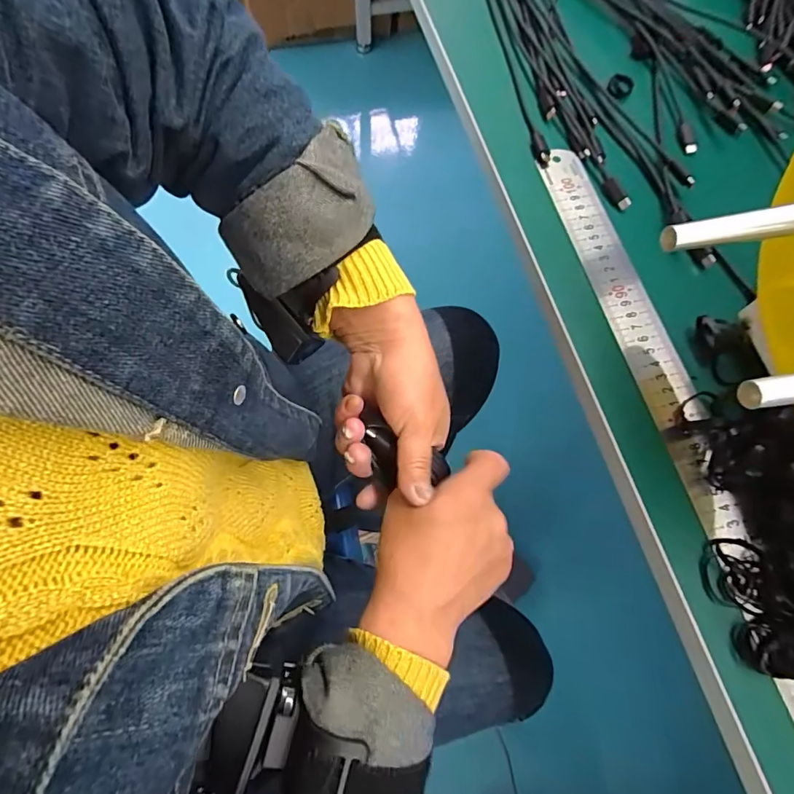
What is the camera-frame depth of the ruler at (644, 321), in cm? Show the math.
Edge pixels: (554, 148), (736, 537)
Real size across the view ≈ 30.9 cm
Size in pixels = √((736 - 554)² + (537 - 148)²) = 429 px
Focal length ≈ 450 px
Depth = focal length · real size / size in pixels = 450 · 30.9 / 429 = 32.4 cm
